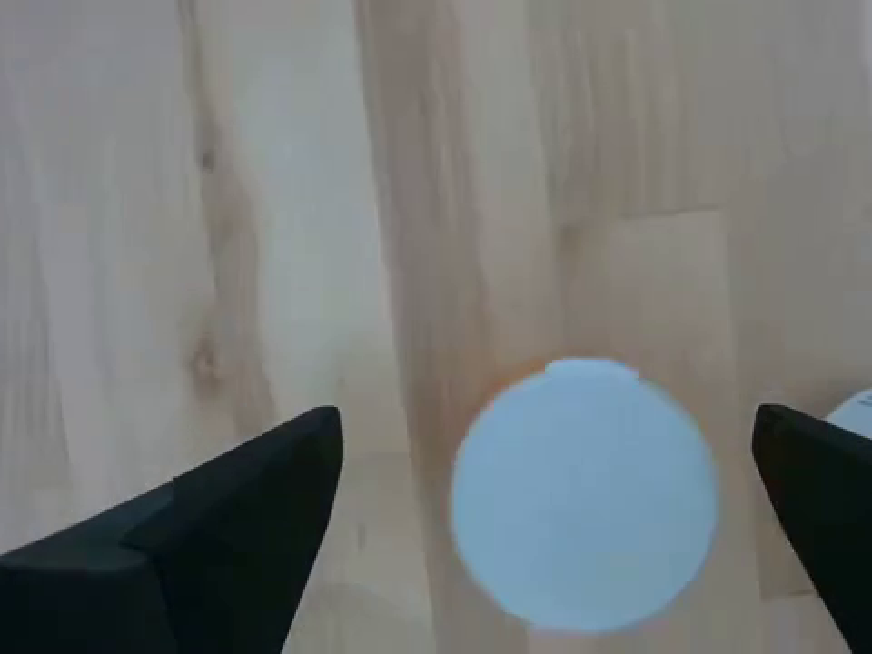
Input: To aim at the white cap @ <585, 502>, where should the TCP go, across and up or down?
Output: 0.5 cm to the right; 0.6 cm down.
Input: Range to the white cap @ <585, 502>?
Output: 10.0 cm.
